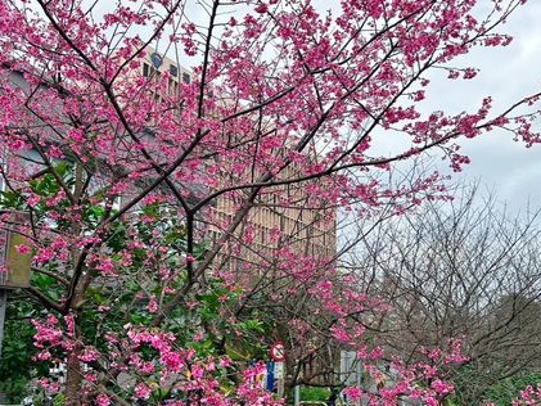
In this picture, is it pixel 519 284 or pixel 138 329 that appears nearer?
pixel 138 329

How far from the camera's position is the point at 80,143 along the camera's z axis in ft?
14.5

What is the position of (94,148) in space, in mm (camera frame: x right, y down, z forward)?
(-1297, -401, 4536)

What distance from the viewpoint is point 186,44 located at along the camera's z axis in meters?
3.91

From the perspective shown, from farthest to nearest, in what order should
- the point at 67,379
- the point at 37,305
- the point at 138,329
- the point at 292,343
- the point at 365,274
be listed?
the point at 365,274 → the point at 292,343 → the point at 37,305 → the point at 67,379 → the point at 138,329

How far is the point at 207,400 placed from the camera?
3255 mm

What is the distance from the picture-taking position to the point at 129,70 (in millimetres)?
4982

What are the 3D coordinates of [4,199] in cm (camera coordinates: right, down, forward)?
(-221, -2, 514)

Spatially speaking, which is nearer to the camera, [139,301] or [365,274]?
[139,301]

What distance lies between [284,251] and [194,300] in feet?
5.46

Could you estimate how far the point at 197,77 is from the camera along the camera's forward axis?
15.2ft

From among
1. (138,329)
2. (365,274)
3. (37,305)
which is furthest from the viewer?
(365,274)

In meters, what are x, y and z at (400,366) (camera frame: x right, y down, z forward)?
(1.52, 1.92, 6.91)

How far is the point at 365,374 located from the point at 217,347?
437cm

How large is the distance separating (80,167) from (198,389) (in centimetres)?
282

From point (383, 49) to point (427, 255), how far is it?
30.0 feet

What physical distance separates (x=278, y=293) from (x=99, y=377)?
3.34m

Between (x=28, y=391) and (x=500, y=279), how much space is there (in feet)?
34.4

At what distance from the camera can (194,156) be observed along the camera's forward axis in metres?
4.33

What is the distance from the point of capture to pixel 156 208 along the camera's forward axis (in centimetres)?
541

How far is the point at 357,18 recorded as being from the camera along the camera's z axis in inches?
148

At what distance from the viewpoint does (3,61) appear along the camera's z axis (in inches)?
182
